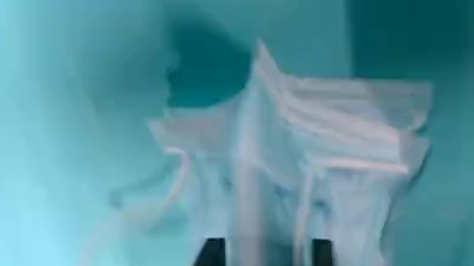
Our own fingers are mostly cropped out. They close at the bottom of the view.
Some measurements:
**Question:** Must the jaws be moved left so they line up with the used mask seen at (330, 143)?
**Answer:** no

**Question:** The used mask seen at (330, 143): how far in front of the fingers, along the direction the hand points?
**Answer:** 25 mm ahead.

